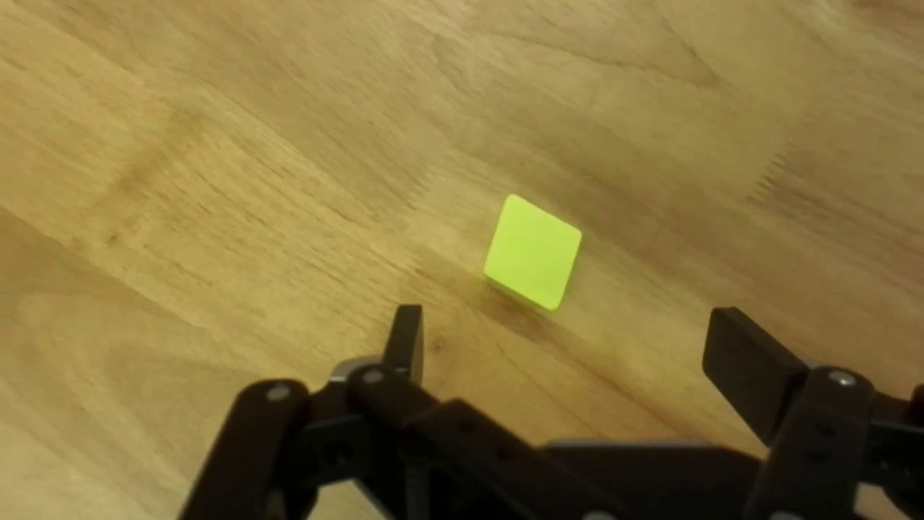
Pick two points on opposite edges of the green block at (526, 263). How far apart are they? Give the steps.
Real span ≈ 3.0 cm
Edge pixels: (512, 291), (551, 215)
Span in pixels = sqrt((551 - 512)^2 + (291 - 215)^2) = 85 px
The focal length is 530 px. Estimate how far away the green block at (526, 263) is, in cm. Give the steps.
Distance = focal length * real span / span in pixels = 530 * 3.0 / 85 = 18.7 cm
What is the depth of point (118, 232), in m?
0.221
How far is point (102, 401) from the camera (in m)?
0.220
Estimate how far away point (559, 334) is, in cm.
20.9
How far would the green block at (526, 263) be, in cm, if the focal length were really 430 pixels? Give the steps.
Distance = focal length * real span / span in pixels = 430 * 3.0 / 85 = 15.2 cm
